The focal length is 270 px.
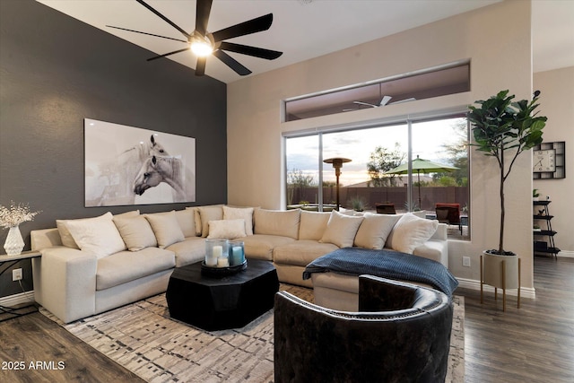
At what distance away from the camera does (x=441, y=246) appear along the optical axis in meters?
3.11

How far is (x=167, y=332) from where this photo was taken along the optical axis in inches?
91.4

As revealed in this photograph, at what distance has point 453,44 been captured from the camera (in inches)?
138

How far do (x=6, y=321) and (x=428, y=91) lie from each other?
5.56 metres

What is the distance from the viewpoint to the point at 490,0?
3.18m

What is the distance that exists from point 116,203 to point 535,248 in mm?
7127

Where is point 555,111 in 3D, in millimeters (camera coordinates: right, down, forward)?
(5010, -1489, 4992)

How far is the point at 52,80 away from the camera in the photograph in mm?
3191

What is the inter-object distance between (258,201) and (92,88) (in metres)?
3.08

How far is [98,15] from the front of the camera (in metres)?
3.36

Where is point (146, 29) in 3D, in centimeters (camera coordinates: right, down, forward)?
(-194, -224, 370)

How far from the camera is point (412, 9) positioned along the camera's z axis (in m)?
3.35

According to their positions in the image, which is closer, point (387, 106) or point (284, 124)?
point (387, 106)

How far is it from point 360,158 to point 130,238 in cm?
361

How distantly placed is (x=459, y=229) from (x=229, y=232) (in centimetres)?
333

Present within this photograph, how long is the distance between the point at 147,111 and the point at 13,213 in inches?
85.2

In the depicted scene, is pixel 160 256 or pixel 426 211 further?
pixel 426 211

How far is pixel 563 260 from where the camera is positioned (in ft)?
15.2

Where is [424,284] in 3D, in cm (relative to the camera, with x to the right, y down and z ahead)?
(115, 78, 224)

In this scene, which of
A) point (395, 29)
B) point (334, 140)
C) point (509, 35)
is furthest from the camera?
point (334, 140)

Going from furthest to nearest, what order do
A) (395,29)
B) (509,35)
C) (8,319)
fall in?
1. (395,29)
2. (509,35)
3. (8,319)

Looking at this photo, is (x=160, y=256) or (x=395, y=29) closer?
(x=160, y=256)

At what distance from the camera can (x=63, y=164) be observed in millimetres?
3271
